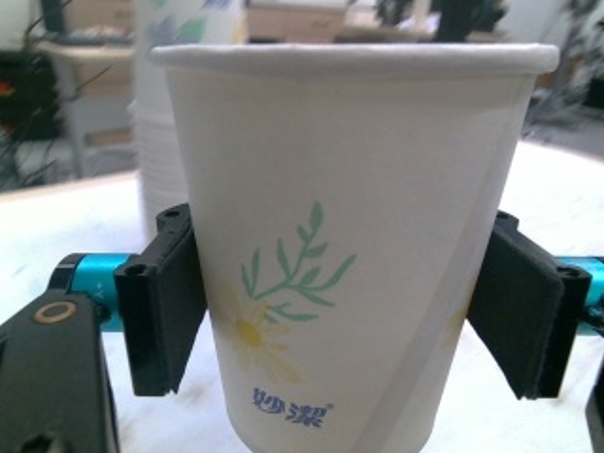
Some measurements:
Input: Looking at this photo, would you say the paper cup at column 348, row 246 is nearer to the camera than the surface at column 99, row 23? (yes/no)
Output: Yes.
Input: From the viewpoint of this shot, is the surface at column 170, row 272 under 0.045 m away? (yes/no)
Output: No.
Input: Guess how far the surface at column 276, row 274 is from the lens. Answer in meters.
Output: ~0.069 m.
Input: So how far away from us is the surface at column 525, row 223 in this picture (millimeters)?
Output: ~376 mm.
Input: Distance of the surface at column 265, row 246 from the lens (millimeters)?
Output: ~68 mm.
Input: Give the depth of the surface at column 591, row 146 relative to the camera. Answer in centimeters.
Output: ~325.2 cm.
